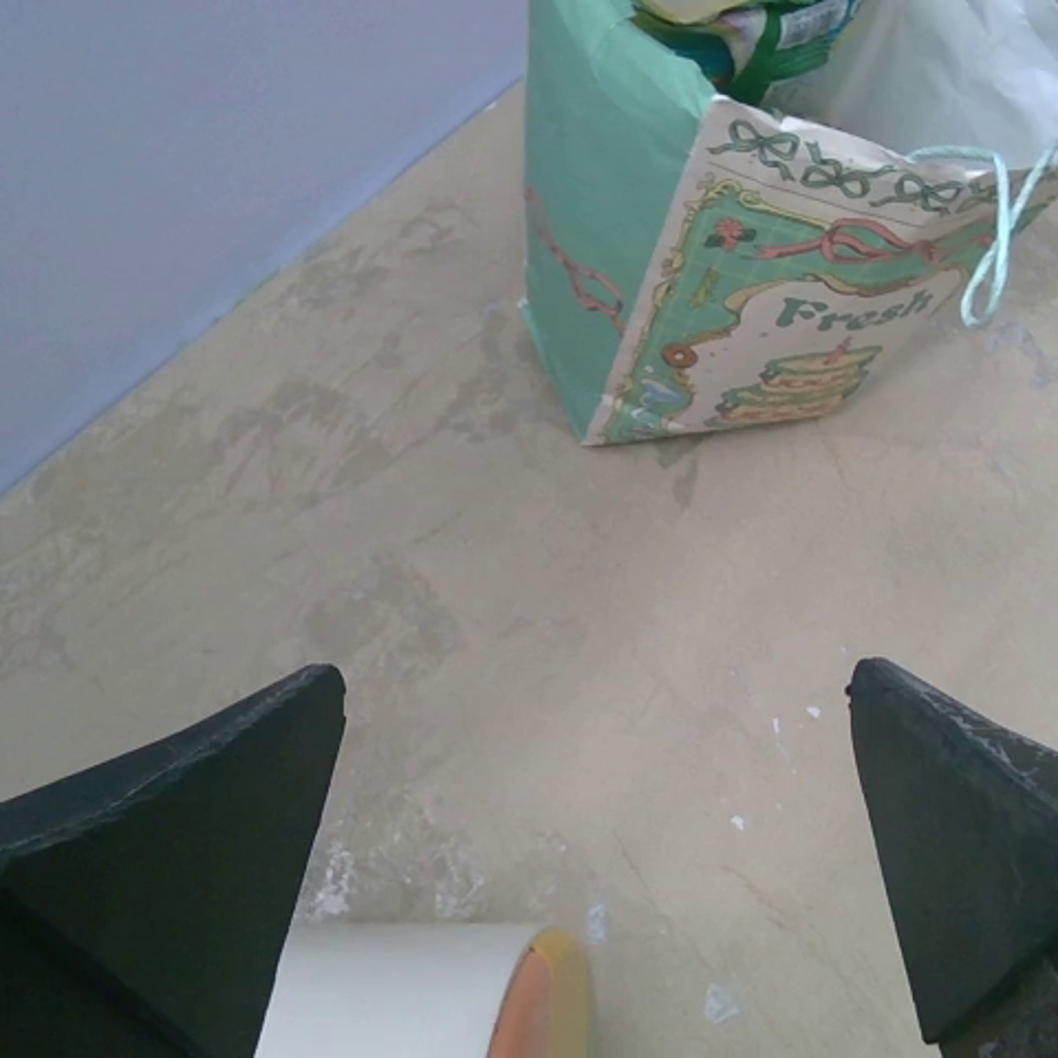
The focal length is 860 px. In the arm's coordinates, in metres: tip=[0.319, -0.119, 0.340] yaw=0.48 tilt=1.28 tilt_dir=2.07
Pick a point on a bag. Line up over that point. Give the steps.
Bag: at (730, 254)
Spot straight below the gripper: (667, 860)
Error right in the image ≈ 0.039 m
Error up in the image ≈ 0.225 m
Image right, in the arm's axes = (cos(yaw), sin(yaw)) = (cos(0.48), sin(0.48)) = (0.887, 0.462)
Image up, in the arm's axes = (-sin(yaw), cos(yaw)) = (-0.462, 0.887)
Move = error right × image right + error up × image up = 0.039 × (0.887, 0.462) + 0.225 × (-0.462, 0.887) = (-0.069, 0.218) m
New position = tip + move = (0.319, -0.119) + (-0.069, 0.218) = (0.250, 0.099) m
Distance to move = √((-0.069)² + 0.218²) = 0.229 m
Lined up already (within 0.02 m)? 0.229 ≥ 0.02, so no
